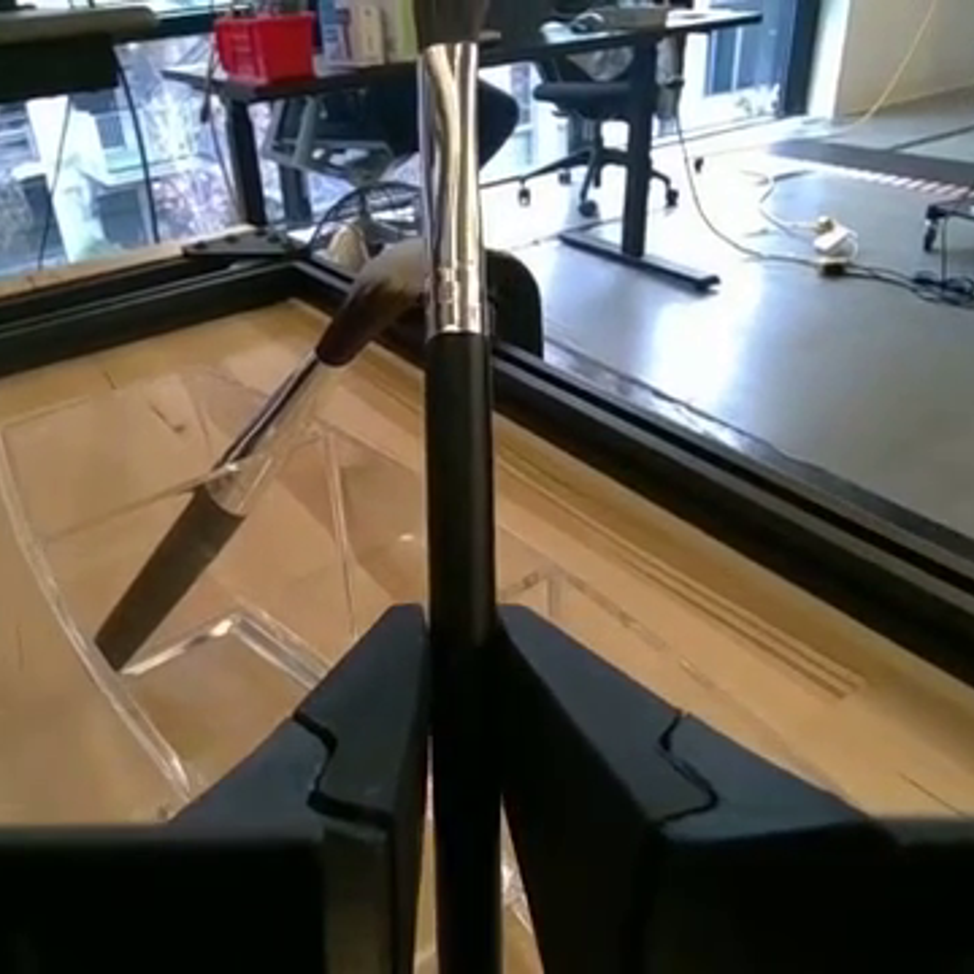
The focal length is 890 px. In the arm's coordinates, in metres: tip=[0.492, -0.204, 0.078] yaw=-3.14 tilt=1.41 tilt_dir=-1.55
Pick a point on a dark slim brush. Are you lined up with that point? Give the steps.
Dark slim brush: pixel (450, 301)
Going straight down, the gripper lands at: (472, 639)
Offset right in the picture ≈ 0.000 m
Offset up in the picture ≈ 0.012 m
Picture right, in the arm's axes = (cos(yaw), sin(yaw)) = (cos(-3.14), sin(-3.14)) = (-1.000, -0.002)
Picture up, in the arm's axes = (-sin(yaw), cos(yaw)) = (0.002, -1.000)
Move = offset right × picture right + offset up × picture up = 0.000 × (-1.000, -0.002) + 0.012 × (0.002, -1.000) = (0.000, -0.012) m
New position = tip + move = (0.492, -0.204) + (0.000, -0.012) = (0.492, -0.216) m
Distance to move = √(0.000² + (-0.012)²) = 0.012 m
Lined up (within 0.02 m)? 0.012 < 0.02, so yes
